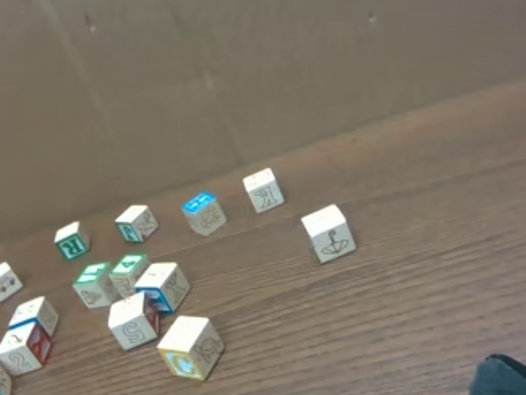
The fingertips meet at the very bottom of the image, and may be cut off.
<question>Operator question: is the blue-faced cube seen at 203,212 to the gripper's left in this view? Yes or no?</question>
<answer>Yes.</answer>
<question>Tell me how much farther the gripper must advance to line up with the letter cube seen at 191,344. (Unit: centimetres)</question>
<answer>20.9 centimetres.</answer>
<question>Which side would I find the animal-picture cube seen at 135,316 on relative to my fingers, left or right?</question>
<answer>Left.</answer>
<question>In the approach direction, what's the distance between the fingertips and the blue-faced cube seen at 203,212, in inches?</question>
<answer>15.8 inches.</answer>
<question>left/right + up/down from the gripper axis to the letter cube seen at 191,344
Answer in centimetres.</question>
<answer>Left: 2.2 centimetres, then down: 17.4 centimetres.</answer>
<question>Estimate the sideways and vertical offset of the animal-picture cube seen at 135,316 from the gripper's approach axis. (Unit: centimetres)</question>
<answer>Left: 7.0 centimetres, then down: 19.3 centimetres.</answer>
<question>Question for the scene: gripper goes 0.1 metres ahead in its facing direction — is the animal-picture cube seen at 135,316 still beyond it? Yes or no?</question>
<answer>Yes.</answer>
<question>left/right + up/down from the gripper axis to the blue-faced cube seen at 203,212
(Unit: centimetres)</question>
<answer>Left: 2.2 centimetres, then down: 17.3 centimetres.</answer>
